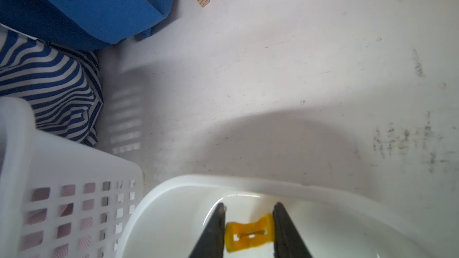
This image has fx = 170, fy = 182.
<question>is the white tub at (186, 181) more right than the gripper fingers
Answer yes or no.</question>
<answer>no</answer>
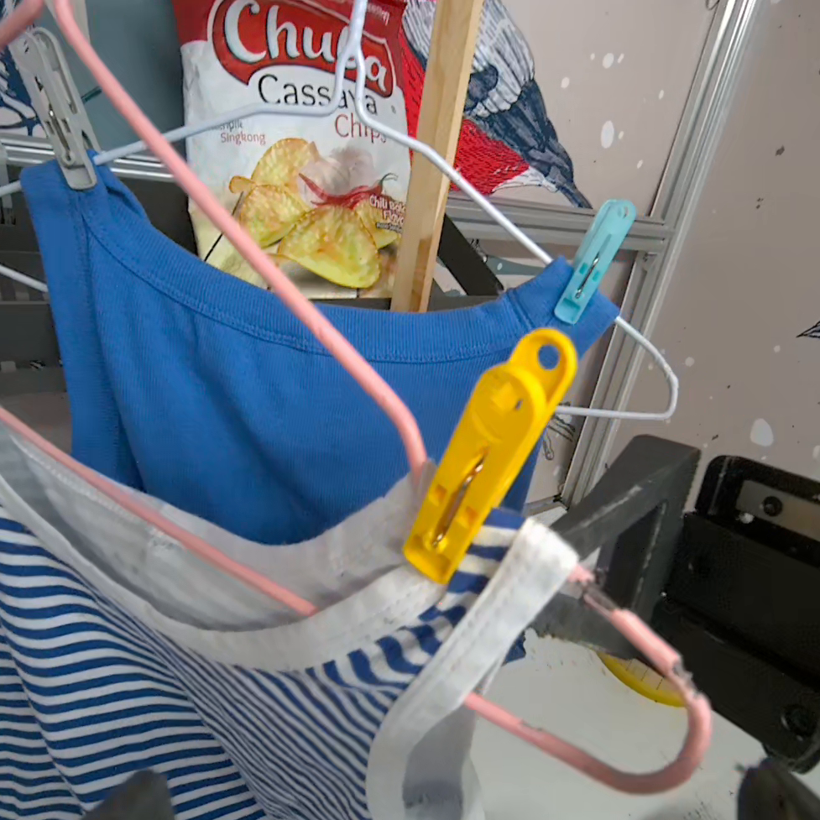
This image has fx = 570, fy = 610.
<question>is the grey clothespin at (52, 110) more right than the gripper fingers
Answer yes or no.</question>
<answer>no</answer>
